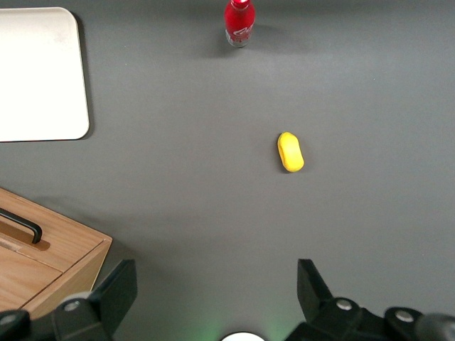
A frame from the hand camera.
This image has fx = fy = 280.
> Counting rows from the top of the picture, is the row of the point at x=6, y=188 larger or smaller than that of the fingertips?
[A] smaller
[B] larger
A
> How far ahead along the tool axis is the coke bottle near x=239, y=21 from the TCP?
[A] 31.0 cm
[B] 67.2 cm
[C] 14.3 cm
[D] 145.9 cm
A
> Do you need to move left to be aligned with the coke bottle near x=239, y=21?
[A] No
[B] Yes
A
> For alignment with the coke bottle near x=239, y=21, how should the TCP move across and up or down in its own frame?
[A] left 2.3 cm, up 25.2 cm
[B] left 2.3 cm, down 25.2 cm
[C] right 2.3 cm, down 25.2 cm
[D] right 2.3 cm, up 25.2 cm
D
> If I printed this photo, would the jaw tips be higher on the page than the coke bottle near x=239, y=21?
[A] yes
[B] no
B
